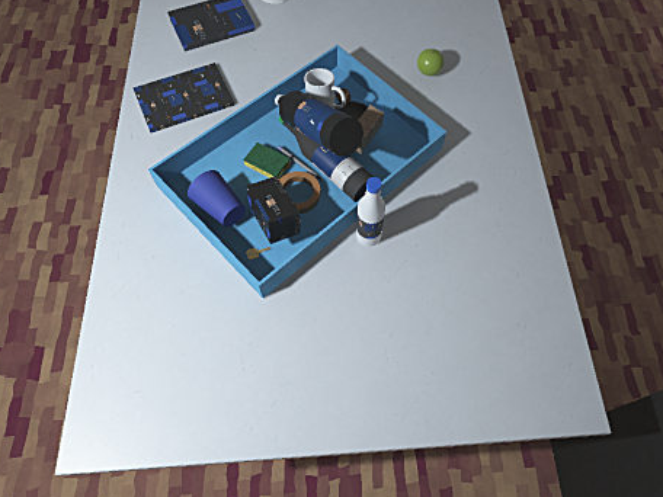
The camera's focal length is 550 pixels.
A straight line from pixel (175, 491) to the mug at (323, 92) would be 1.38 metres long.
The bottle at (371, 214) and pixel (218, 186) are 0.36 metres apart.
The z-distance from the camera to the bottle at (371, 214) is 1.15 metres.
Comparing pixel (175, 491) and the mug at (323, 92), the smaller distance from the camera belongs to the mug at (323, 92).
